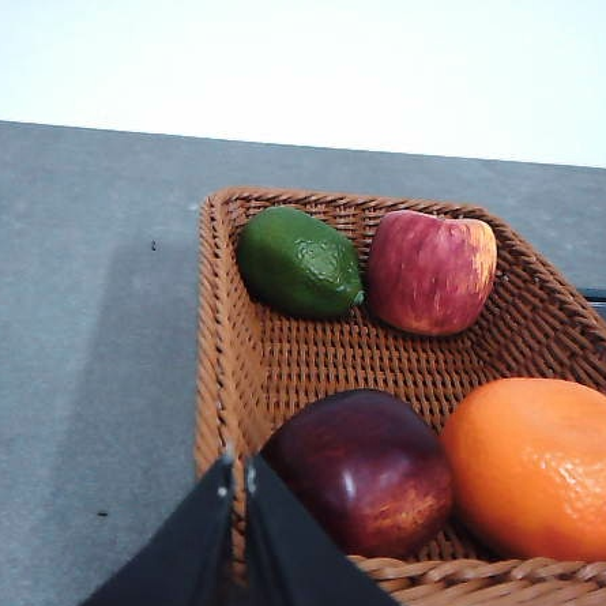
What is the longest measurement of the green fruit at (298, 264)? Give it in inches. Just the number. 3
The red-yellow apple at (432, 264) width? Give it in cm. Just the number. 7
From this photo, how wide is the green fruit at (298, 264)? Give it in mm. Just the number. 57
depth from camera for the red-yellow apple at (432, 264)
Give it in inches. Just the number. 13
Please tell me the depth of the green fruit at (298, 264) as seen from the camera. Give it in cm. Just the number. 35
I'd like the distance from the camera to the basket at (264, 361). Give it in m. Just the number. 0.34
